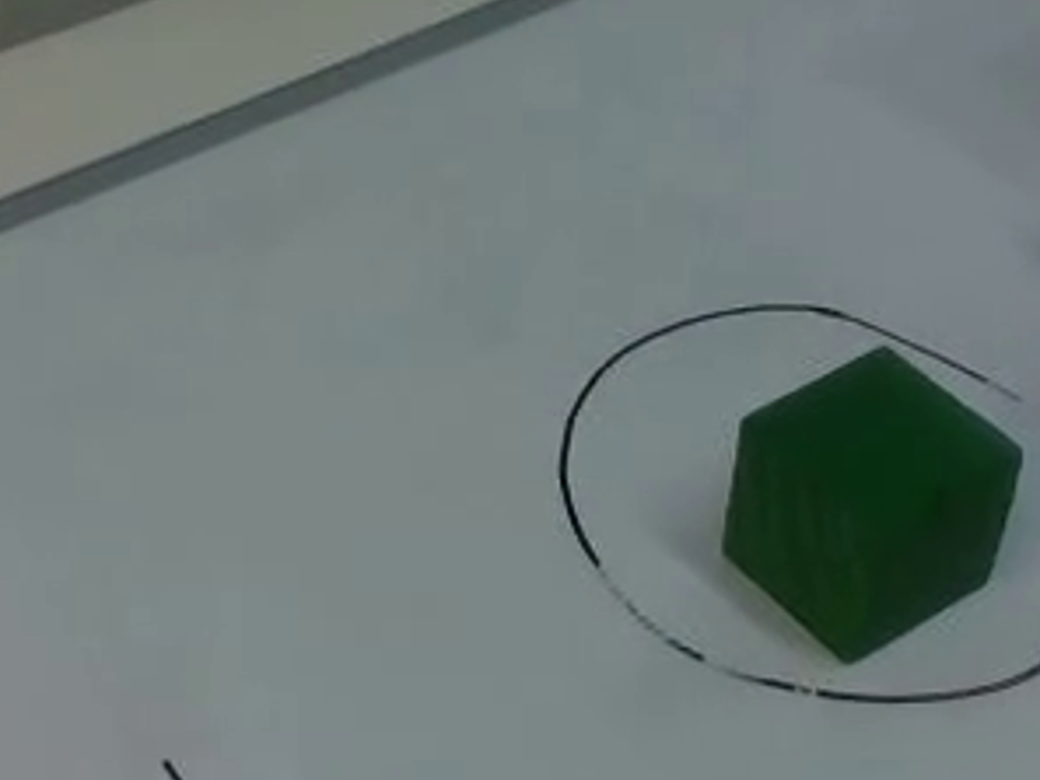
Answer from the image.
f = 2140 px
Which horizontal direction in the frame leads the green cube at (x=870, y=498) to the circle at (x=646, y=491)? left
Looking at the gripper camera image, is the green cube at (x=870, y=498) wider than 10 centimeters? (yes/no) no
